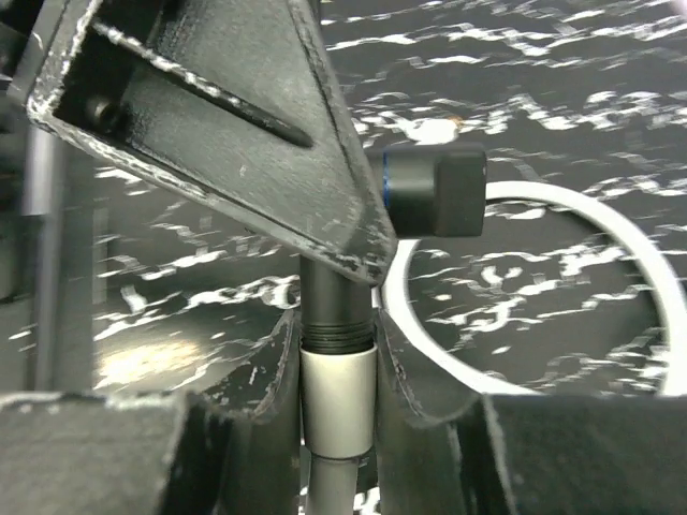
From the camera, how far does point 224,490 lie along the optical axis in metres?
0.063

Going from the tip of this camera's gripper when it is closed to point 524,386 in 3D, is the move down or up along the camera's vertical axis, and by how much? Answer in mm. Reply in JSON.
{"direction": "down", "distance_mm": 75}

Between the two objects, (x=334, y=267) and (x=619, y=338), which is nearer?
(x=334, y=267)

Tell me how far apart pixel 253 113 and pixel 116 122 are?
0.032 meters

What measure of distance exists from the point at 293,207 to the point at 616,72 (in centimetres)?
53.8

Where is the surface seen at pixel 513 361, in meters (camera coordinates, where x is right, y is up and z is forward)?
(0.127, -0.076, 0.322)

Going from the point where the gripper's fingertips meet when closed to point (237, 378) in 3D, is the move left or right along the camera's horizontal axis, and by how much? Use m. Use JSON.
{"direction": "left", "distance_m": 0.021}

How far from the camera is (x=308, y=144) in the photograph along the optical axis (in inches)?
3.75

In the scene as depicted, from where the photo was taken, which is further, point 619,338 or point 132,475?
point 619,338

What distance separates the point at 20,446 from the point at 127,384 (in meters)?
0.290

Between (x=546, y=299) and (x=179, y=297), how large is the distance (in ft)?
0.959

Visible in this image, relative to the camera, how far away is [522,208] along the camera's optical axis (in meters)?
0.382

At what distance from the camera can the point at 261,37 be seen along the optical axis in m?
0.093

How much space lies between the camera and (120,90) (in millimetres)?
94

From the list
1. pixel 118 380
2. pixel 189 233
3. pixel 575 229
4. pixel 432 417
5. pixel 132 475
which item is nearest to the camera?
pixel 132 475

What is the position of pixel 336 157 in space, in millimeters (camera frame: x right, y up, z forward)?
(-3, 24, 96)

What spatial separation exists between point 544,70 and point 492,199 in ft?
0.651

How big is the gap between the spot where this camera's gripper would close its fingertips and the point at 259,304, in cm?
18.1

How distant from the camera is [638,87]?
0.471 meters

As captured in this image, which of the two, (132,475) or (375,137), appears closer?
(132,475)

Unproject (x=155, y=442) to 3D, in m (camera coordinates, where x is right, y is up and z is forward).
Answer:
(-0.020, -0.019, 0.043)

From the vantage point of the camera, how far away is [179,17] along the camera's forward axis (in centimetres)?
9.3

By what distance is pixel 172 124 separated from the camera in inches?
3.77

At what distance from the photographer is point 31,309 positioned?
0.296 m

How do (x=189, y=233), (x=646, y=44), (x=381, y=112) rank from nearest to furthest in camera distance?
1. (x=189, y=233)
2. (x=381, y=112)
3. (x=646, y=44)

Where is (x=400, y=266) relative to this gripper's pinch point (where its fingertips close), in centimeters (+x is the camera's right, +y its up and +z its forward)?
(4.2, 1.6, 17.3)
